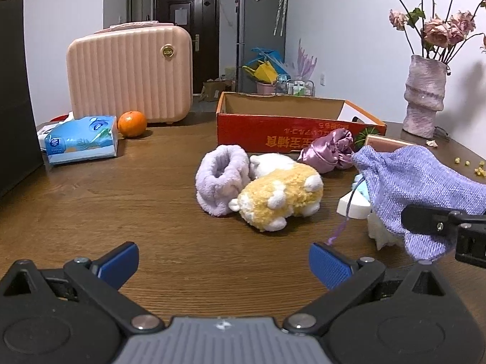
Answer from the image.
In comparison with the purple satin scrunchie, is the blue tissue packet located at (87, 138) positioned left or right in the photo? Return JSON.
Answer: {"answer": "left"}
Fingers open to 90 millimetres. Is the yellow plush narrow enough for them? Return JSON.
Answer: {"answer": true}
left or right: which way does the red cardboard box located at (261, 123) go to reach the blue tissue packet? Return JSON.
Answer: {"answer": "left"}
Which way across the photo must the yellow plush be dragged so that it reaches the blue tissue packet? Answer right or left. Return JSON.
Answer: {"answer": "left"}
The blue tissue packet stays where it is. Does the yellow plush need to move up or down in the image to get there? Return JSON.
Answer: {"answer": "up"}
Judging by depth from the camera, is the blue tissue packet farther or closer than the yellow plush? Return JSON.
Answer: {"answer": "farther"}
